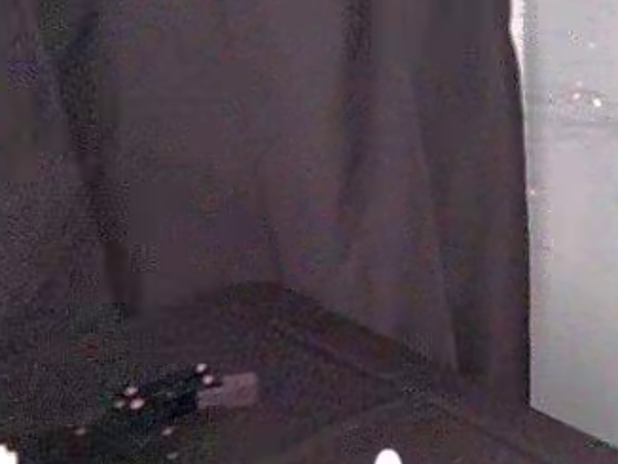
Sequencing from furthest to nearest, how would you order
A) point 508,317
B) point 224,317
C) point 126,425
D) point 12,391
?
point 508,317 > point 224,317 > point 12,391 > point 126,425

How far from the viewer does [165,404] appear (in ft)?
1.344

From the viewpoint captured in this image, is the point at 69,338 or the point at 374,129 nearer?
the point at 69,338

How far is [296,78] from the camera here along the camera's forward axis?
0.859 metres

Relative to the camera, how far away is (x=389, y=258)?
944 millimetres

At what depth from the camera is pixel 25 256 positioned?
79.7 cm

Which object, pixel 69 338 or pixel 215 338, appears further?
pixel 69 338

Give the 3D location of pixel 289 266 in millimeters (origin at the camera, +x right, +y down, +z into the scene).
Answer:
(-24, 43, 930)

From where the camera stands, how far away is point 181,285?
0.893 metres

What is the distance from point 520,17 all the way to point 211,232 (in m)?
0.435

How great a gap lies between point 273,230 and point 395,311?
0.194 m

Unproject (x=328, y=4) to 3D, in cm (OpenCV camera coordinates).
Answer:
(2.3, -25.1, 83.9)

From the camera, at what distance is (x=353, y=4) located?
843mm

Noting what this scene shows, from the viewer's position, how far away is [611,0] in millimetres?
766

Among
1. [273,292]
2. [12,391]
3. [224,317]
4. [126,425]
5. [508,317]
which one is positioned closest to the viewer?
[126,425]

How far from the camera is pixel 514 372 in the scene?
973 millimetres

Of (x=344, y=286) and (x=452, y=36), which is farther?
(x=344, y=286)

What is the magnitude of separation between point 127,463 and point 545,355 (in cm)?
72.2

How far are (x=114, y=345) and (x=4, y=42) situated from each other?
32.2 cm

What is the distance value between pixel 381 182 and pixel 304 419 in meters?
0.385

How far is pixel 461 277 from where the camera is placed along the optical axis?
947mm

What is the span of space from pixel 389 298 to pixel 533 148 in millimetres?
258

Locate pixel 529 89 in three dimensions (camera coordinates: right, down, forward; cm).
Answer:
(26.2, -16.8, 88.4)
